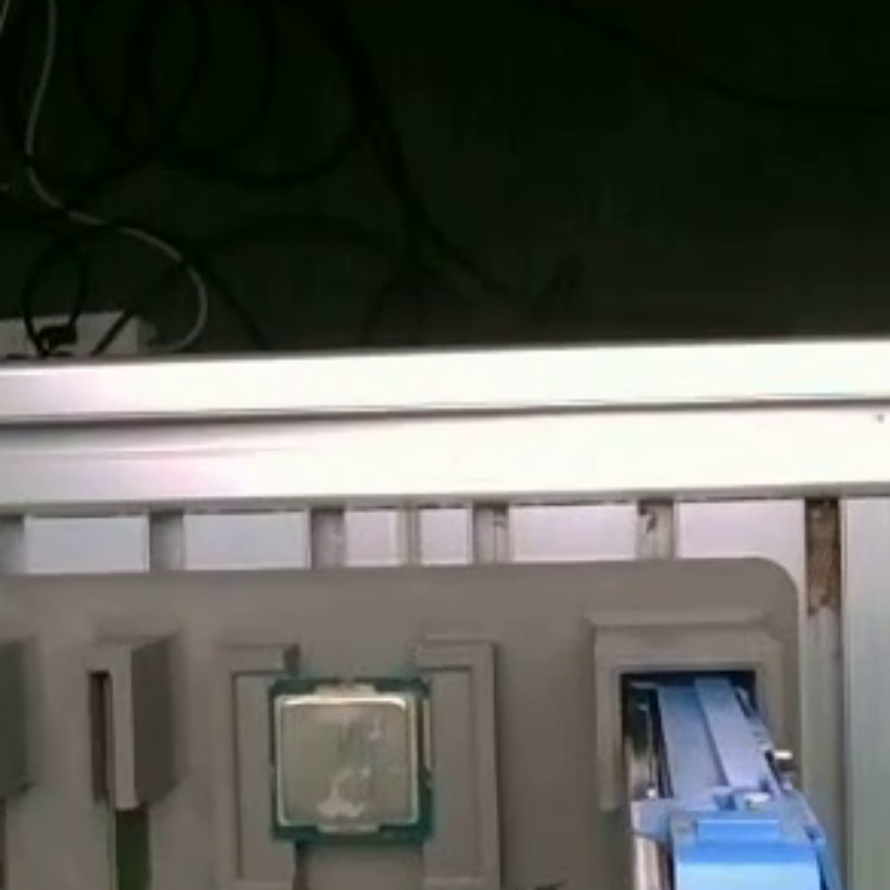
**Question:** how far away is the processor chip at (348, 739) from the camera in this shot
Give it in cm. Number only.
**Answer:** 27.2

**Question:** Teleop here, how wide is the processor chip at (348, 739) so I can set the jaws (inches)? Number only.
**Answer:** 1.4

